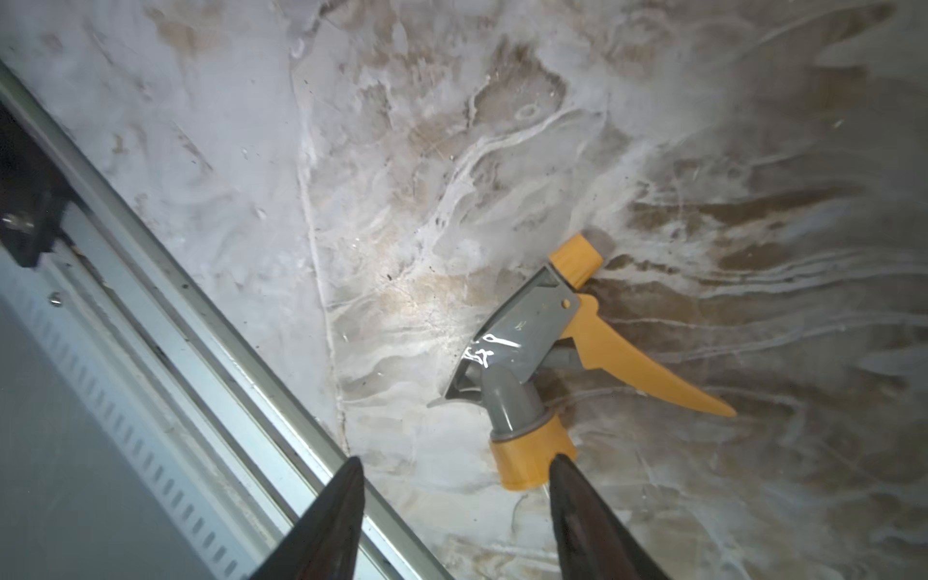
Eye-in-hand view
The yellow nozzle seen at (532,351), left of the hand or right of it?
right
What is the up/down distance the TCP must travel in the tool frame to align with the yellow nozzle seen at (532,351)? Use mm.
up 14 mm
distance from camera to the yellow nozzle seen at (532,351)? Use mm.
121 mm
